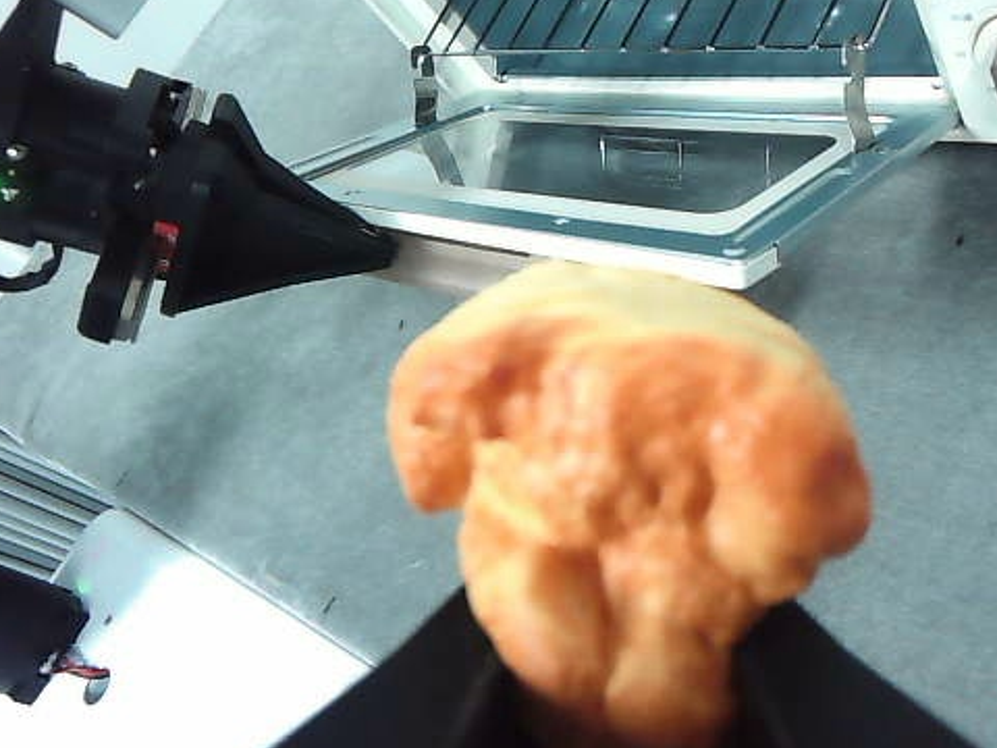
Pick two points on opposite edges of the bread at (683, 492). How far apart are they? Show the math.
Physical span ~ 3.9 cm
Opposite edges: (472, 607), (845, 405)
Span in the image = sqrt((845 - 472)**2 + (607 - 405)**2) = 424 px
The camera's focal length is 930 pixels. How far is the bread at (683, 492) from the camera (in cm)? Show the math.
Distance = focal length * physical span / span in the image = 930 * 3.9 / 424 = 8.6 cm
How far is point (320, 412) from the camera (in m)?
0.525
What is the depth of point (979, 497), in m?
0.329
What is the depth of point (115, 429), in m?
0.618
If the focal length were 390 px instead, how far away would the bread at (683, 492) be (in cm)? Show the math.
Distance = focal length * physical span / span in the image = 390 * 3.9 / 424 = 3.6 cm
